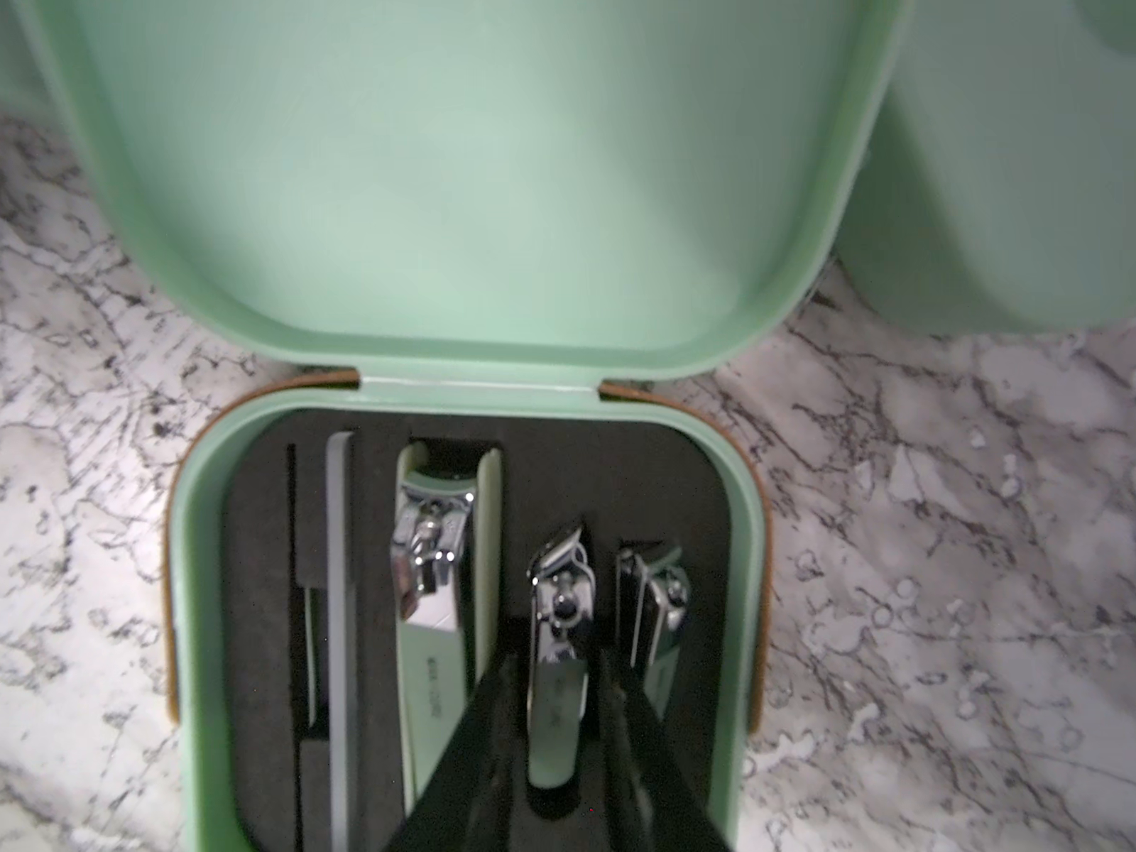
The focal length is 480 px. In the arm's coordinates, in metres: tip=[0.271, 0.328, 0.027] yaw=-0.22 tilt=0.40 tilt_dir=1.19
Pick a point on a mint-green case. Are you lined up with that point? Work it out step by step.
Mint-green case: at (499, 202)
Going straight down, the gripper lands at: (559, 643)
Offset right in the image ≈ -0.012 m
Offset up in the image ≈ 0.080 m
Image right, in the arm's axes = (cos(yaw), sin(yaw)) = (cos(-0.22), sin(-0.22)) = (0.976, -0.218)
Image up, in the arm's axes = (-sin(yaw), cos(yaw)) = (0.218, 0.976)
Move = offset right × image right + offset up × image up = -0.012 × (0.976, -0.218) + 0.080 × (0.218, 0.976) = (0.006, 0.081) m
Goal = tip + move = (0.271, 0.328) + (0.006, 0.081) = (0.277, 0.409) m
Length of the move = √(0.006² + 0.081²) = 0.081 m
Lined up (within 0.02 m)? 0.081 ≥ 0.02, so no
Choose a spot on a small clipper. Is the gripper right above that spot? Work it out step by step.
Small clipper: at (560, 572)
Going straight down, the gripper lands at: (559, 643)
Offset right in the image ≈ -0.001 m
Offset up in the image ≈ 0.023 m
Image right, in the arm's axes = (cos(yaw), sin(yaw)) = (cos(-0.22), sin(-0.22)) = (0.976, -0.218)
Image up, in the arm's axes = (-sin(yaw), cos(yaw)) = (0.218, 0.976)
Move = offset right × image right + offset up × image up = -0.001 × (0.976, -0.218) + 0.023 × (0.218, 0.976) = (0.004, 0.023) m
Goal = tip + move = (0.271, 0.328) + (0.004, 0.023) = (0.275, 0.351) m
Length of the move = √(0.004² + 0.023²) = 0.023 m
Lined up (within 0.02 m)? 0.023 ≥ 0.02, so no
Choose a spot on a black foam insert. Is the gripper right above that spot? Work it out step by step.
Black foam insert: at (627, 474)
Going straight down, the gripper lands at: (559, 643)
Offset right in the image ≈ 0.011 m
Offset up in the image ≈ 0.040 m
Image right, in the arm's axes = (cos(yaw), sin(yaw)) = (cos(-0.22), sin(-0.22)) = (0.976, -0.218)
Image up, in the arm's axes = (-sin(yaw), cos(yaw)) = (0.218, 0.976)
Move = offset right × image right + offset up × image up = 0.011 × (0.976, -0.218) + 0.040 × (0.218, 0.976) = (0.019, 0.037) m
Goal = tip + move = (0.271, 0.328) + (0.019, 0.037) = (0.290, 0.365) m
Length of the move = √(0.019² + 0.037²) = 0.042 m
Lined up (within 0.02 m)? 0.042 ≥ 0.02, so no
